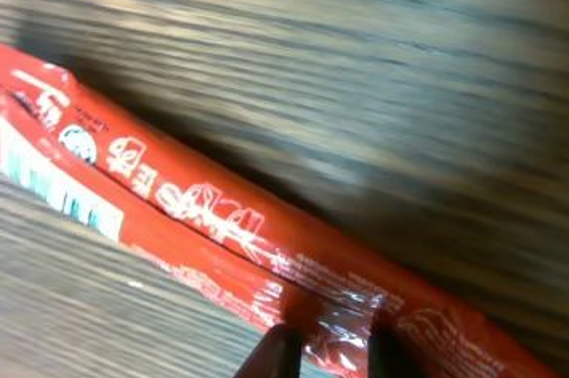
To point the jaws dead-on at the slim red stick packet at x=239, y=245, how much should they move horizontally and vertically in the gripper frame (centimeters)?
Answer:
1.8 centimeters left, 1.7 centimeters up.
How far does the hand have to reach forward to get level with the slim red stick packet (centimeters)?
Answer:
0.9 centimeters.
